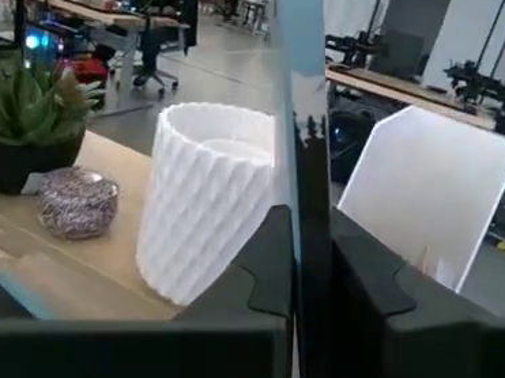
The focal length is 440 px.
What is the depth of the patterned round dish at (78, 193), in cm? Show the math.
Actual span ≈ 5.7 cm
Edge pixels: (40, 203), (117, 203)
Apparent span = 117 - 40 = 77 px
Distance from the camera = focal length * actual span / apparent span = 440 * 5.7 / 77 = 32.6 cm
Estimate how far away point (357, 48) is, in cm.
342.8
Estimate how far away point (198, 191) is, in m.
0.27
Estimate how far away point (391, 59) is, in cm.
351.3
